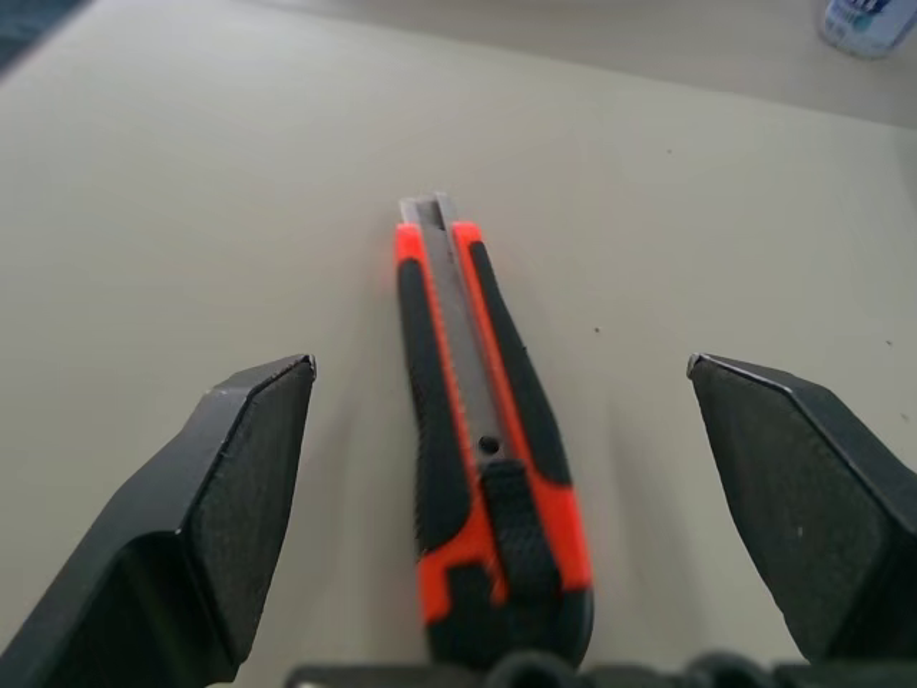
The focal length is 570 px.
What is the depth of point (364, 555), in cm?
12.0
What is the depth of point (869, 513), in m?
0.06
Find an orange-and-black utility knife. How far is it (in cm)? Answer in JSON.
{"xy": [502, 541], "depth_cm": 11.7}
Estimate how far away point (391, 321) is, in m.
0.16
